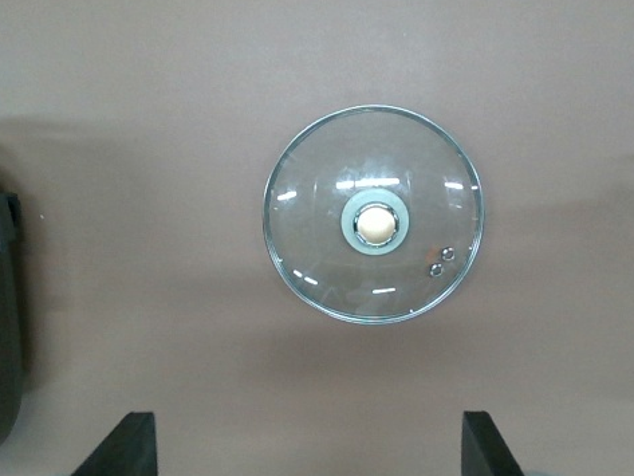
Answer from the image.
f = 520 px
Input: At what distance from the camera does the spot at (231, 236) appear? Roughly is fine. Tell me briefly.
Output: 23 inches or so.
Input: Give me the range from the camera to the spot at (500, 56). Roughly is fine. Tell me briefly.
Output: The depth is 21 inches.
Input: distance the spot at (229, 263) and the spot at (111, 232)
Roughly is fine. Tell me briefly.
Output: Straight line: 5 inches.
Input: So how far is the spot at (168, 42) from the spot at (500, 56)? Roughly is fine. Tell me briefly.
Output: ~14 inches
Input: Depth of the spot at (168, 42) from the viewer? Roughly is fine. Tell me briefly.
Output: 22 inches, roughly.
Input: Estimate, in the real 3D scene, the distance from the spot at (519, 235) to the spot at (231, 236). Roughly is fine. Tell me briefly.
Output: Around 12 inches, point to point.
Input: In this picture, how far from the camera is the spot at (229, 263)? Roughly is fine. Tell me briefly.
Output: The spot at (229, 263) sits about 23 inches away.
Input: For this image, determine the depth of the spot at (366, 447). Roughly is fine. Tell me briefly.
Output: I'd estimate 24 inches.
